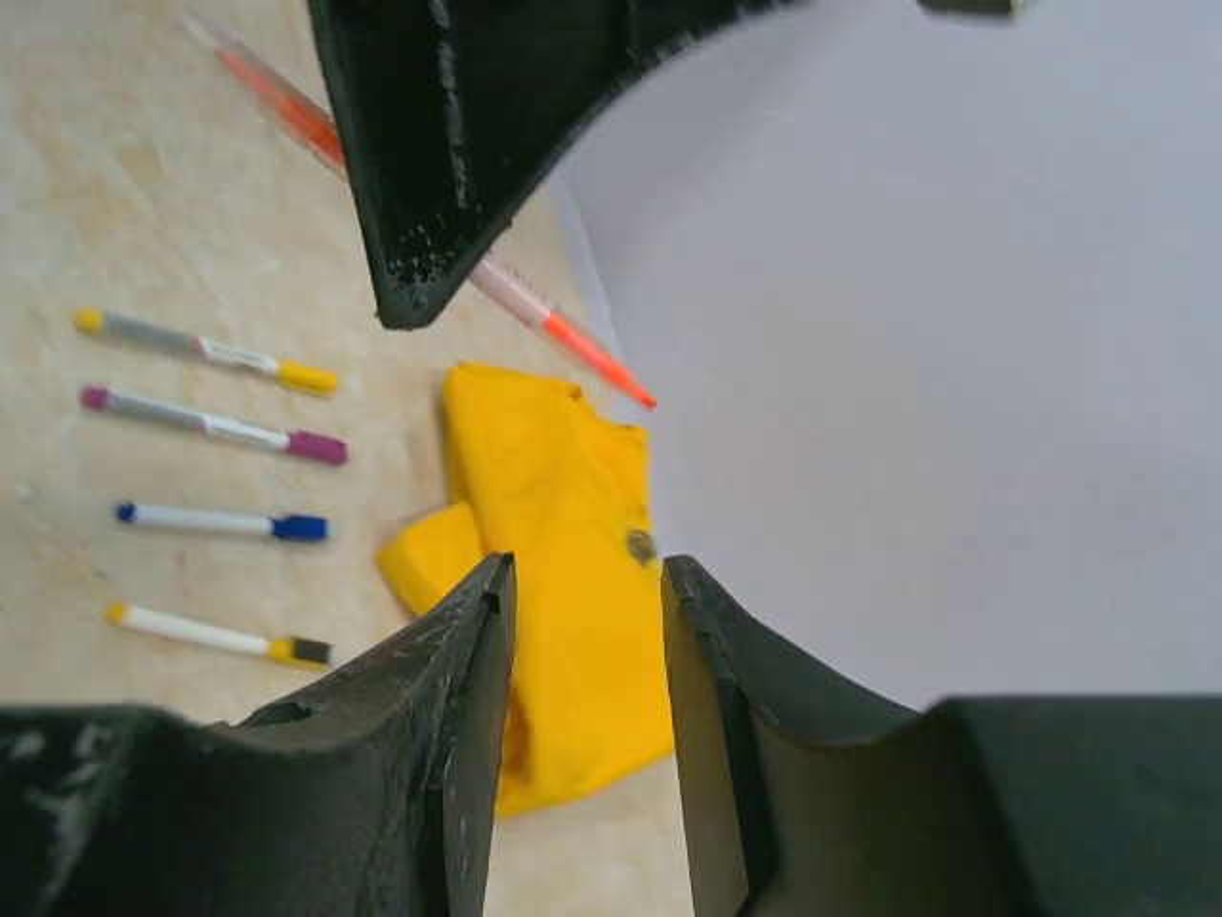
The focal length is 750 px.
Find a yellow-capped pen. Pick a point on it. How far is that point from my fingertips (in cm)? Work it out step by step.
Where the fingertips would meet: at (592, 566), depth ≈ 14.9 cm
Yellow-capped pen: at (298, 377), depth ≈ 43.2 cm
Forward = object depth - fingertip depth = 43.2 - 14.9 = 28.3 cm
Right of the fingertips ≈ -17.7 cm
Down from the fingertips ≈ -7.1 cm
Straight-line distance = sqrt(forward^2 + right^2 + down^2) = sqrt(28.3^2 + (-17.7)^2 + (-7.1)^2) = 34.1 cm
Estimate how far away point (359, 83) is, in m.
0.151
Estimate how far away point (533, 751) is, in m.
0.425
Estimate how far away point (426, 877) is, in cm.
7.3
